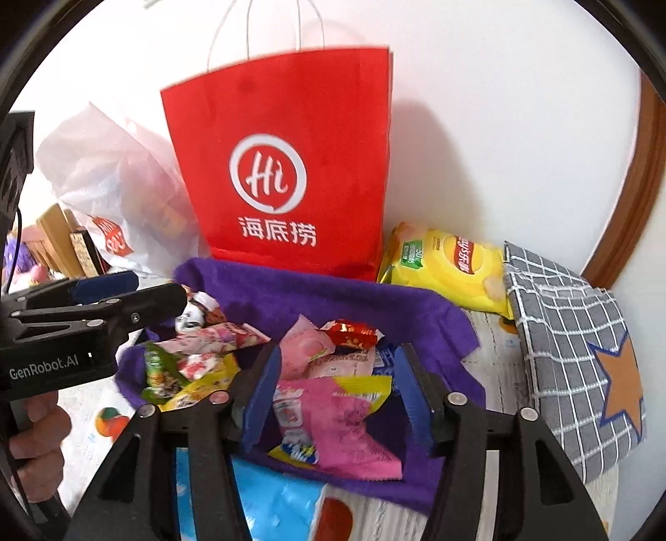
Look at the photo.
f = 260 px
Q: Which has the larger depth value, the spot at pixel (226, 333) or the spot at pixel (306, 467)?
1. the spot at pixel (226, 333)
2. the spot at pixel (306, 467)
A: 1.
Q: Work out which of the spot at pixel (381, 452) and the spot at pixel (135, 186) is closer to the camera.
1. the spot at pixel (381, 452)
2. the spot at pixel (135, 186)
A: 1.
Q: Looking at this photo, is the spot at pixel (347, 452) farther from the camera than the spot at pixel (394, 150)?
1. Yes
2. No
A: 2.
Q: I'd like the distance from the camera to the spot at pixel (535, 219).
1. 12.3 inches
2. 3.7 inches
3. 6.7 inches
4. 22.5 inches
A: 1.
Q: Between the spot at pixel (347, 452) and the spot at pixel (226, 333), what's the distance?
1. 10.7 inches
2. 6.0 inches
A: 2.
